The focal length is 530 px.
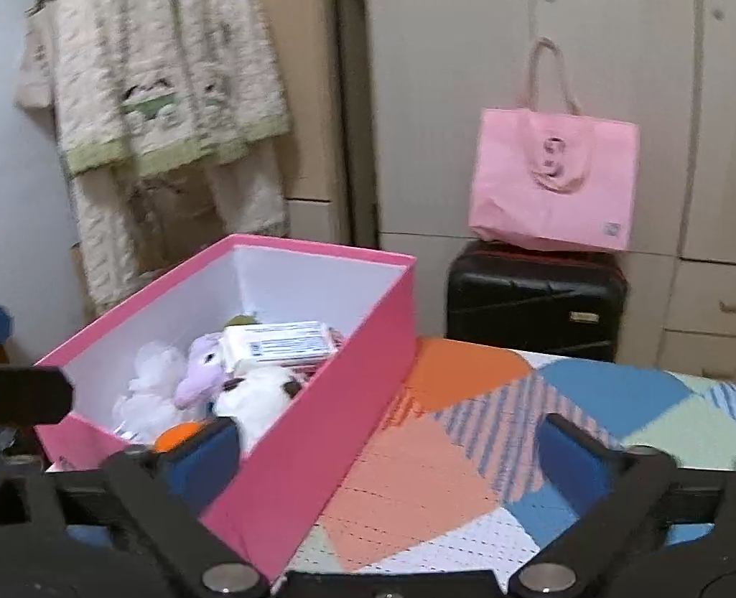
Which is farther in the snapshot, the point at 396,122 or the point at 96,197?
the point at 396,122

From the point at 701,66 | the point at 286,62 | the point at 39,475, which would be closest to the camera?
the point at 39,475

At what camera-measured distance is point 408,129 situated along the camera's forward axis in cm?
113.8

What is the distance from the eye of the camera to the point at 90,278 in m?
1.054

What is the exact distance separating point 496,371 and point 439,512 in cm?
18.2

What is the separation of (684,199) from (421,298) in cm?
66.8

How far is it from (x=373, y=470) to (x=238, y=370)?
0.423 ft

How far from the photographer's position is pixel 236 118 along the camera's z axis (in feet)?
3.900

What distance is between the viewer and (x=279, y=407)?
0.364 meters

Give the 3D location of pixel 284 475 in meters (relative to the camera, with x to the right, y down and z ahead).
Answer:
(-0.050, 0.104, 0.302)

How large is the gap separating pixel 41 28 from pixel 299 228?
3.110ft

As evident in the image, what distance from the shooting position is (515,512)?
0.348 metres

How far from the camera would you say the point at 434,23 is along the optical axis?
1014 mm

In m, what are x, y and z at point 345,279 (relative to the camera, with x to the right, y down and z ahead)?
(-0.021, -0.018, 0.511)

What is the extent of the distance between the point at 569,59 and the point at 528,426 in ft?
2.754

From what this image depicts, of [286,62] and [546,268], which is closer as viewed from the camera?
[546,268]

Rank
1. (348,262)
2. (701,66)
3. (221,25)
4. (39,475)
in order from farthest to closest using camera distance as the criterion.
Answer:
(221,25), (701,66), (348,262), (39,475)

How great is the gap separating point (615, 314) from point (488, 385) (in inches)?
22.72

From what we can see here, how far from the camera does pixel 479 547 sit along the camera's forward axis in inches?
12.77

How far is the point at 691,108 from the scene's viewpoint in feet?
2.983

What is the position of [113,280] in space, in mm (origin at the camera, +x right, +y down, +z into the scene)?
(-548, -41, 1064)

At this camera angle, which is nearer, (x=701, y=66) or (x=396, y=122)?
(x=701, y=66)

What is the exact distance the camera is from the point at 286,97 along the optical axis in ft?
4.300
